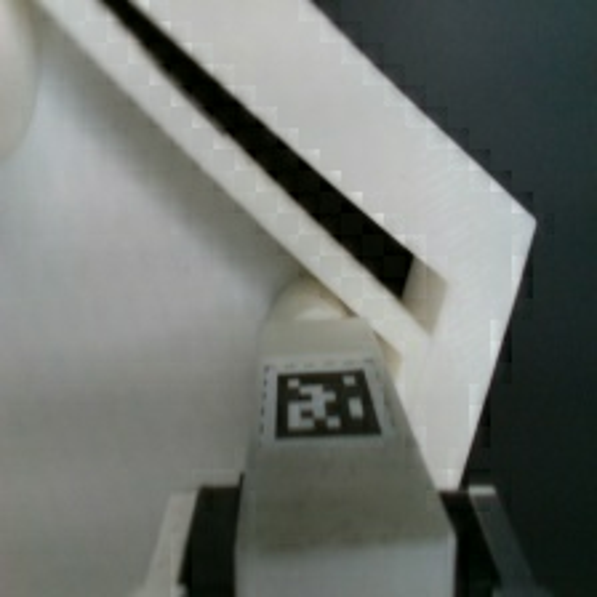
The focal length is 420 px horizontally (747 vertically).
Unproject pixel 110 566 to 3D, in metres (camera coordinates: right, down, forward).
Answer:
(-0.068, 0.054, 0.149)

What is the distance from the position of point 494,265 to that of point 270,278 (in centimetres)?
6.9

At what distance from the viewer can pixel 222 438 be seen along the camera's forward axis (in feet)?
0.48

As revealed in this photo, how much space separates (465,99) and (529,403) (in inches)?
2.69

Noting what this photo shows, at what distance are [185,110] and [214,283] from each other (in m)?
0.04

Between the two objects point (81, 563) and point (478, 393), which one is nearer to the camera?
point (478, 393)

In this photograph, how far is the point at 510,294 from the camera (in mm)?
121

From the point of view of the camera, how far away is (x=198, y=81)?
0.13 m

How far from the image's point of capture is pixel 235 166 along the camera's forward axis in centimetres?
11.1

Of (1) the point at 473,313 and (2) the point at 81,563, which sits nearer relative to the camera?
(1) the point at 473,313

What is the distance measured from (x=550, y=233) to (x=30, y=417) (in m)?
0.18

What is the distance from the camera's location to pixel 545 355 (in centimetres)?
15.6

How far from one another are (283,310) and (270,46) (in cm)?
3.8

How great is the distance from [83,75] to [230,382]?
71mm

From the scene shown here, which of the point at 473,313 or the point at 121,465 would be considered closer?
the point at 473,313

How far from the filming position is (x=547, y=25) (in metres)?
0.14

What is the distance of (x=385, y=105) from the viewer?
11.2 cm

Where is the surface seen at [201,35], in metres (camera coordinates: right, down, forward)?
(-0.026, -0.037, 0.107)

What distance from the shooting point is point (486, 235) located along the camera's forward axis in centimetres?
11.9

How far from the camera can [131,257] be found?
13.8 centimetres

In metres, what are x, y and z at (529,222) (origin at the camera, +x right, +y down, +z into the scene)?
(0.064, -0.011, 0.120)
